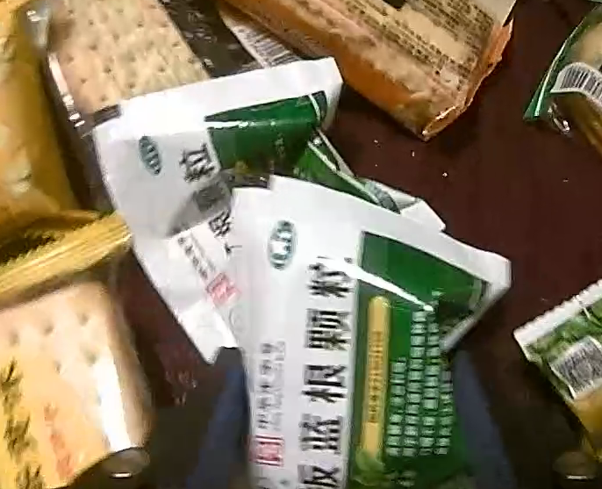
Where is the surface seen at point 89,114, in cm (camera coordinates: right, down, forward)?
(-5.5, -3.3, 13.0)

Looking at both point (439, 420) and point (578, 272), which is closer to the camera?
point (439, 420)

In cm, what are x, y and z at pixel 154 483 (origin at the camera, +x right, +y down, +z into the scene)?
(-2.4, 3.8, 7.8)

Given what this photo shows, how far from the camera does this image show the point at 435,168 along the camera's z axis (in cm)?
15.6

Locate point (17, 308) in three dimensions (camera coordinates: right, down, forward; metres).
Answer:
(-0.069, 0.016, 0.117)

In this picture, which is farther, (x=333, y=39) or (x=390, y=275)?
(x=333, y=39)

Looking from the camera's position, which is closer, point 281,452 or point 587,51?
point 281,452

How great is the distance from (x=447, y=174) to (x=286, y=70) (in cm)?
5.7

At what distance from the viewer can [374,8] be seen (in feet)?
0.47

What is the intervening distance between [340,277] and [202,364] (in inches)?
1.75

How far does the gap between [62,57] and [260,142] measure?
0.202 ft

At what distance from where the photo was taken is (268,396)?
0.11 metres

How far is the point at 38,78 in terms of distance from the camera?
126mm

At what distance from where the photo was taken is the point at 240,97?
5.19 inches

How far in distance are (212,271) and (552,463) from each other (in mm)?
86

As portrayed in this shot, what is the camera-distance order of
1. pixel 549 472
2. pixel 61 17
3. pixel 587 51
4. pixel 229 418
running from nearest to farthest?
pixel 549 472, pixel 229 418, pixel 61 17, pixel 587 51

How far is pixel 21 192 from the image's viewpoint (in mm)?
114

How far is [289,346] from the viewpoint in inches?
4.27

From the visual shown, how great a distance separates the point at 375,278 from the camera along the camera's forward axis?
0.365 ft

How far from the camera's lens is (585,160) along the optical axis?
0.16 metres

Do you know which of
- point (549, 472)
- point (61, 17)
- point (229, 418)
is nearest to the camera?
point (549, 472)

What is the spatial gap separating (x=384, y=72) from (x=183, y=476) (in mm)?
112

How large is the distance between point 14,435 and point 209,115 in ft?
0.29
